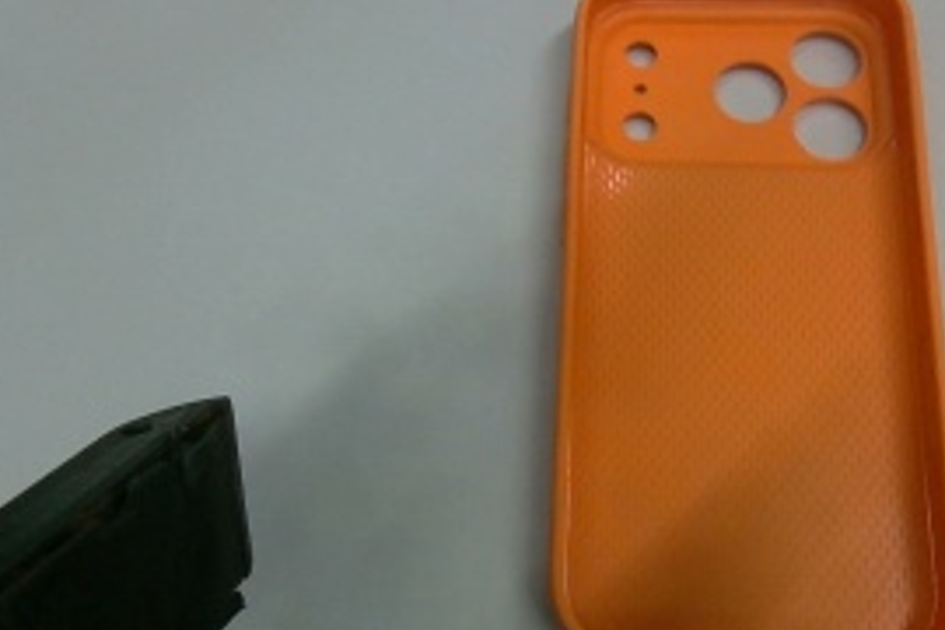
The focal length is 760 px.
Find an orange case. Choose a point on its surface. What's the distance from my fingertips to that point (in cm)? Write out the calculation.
Where the fingertips would meet: pixel (614, 453), depth ~ 11.4 cm
Orange case: pixel (757, 502), depth ~ 14.9 cm
Forward = object depth - fingertip depth = 14.9 - 11.4 = 3.5 cm
Right of the fingertips ~ 3.1 cm
Down from the fingertips ~ 1.2 cm
Straight-line distance = sqrt(forward**2 + right**2 + down**2) = sqrt(3.5**2 + 3.1**2 + 1.2**2) = 4.8 cm
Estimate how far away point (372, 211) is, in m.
0.17
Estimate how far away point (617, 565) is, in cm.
14.6
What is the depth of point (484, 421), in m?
0.16
